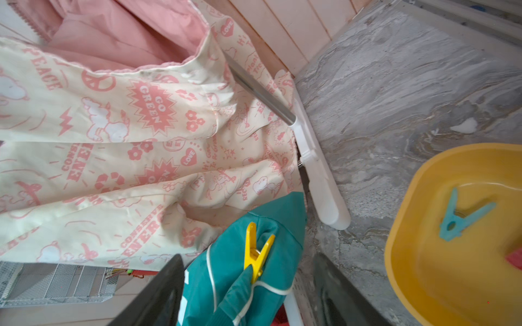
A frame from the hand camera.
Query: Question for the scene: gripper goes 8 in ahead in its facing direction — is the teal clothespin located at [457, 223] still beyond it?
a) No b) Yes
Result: a) No
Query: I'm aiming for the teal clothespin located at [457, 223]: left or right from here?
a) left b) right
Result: b) right
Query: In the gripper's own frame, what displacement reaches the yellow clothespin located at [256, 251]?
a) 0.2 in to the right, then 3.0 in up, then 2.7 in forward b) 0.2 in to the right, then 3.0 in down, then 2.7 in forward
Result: b) 0.2 in to the right, then 3.0 in down, then 2.7 in forward
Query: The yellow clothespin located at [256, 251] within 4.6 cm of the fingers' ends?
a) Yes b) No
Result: b) No
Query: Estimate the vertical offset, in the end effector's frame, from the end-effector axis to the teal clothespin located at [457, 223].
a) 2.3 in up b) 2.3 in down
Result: b) 2.3 in down
